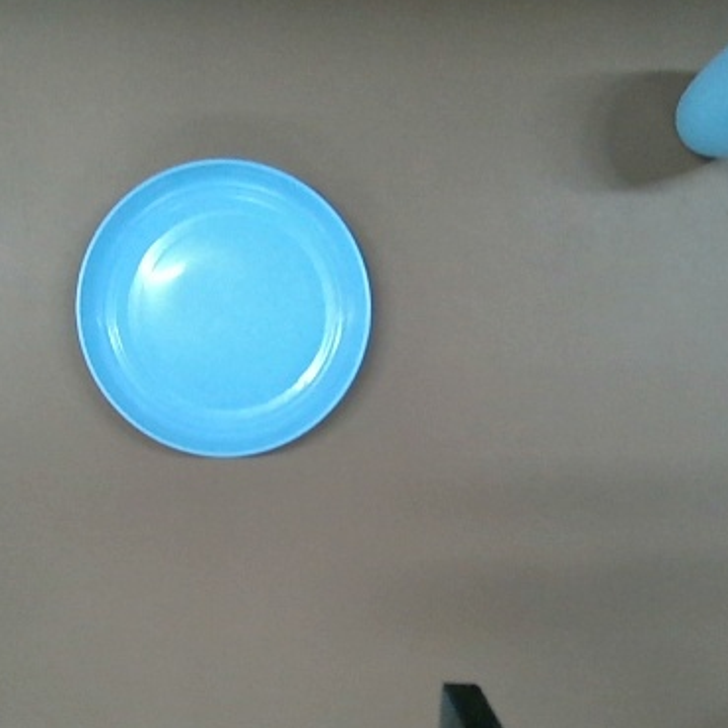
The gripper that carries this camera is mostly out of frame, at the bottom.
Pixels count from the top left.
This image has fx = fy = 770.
Is the robot's tool lined up with the blue plate at 225,308, allowing 5cm of error? No.
find the forward offset of the blue plate at 225,308 from the fingertips along the approach axis
[cm] Round it. Reply in plain English. About 38cm.
